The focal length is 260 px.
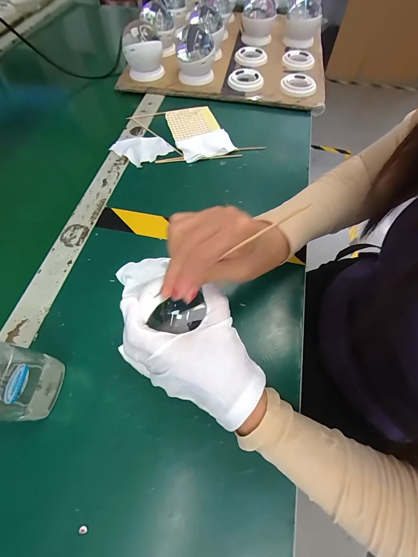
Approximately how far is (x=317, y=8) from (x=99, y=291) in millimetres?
790

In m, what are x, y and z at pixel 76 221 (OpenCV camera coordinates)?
(-0.192, -0.083, 0.379)

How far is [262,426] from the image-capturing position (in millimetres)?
203

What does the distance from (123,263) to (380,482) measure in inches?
13.09

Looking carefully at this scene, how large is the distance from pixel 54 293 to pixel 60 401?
0.127 meters

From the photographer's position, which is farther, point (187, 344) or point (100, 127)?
point (100, 127)

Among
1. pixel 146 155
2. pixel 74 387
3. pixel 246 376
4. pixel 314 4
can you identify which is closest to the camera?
pixel 246 376

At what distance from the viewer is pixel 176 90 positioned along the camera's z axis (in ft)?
1.792

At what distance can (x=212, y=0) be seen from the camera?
1.983 feet

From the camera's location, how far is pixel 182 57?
0.500m

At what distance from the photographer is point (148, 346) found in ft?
0.709

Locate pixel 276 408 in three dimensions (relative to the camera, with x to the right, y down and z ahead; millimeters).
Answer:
(54, 104, 211)

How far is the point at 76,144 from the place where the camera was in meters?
1.146

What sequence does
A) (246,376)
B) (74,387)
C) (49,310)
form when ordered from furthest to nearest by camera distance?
(49,310) → (74,387) → (246,376)

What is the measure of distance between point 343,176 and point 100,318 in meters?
0.325

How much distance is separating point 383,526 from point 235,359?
0.521ft

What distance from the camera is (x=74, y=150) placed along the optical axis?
1.154 metres

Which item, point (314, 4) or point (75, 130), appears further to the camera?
point (75, 130)

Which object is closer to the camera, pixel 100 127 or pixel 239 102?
pixel 239 102

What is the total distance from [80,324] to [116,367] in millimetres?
68

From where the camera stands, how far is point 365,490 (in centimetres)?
20.0

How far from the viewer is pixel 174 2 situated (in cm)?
66.0

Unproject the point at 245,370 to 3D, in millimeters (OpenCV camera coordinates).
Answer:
(31, 77, 219)
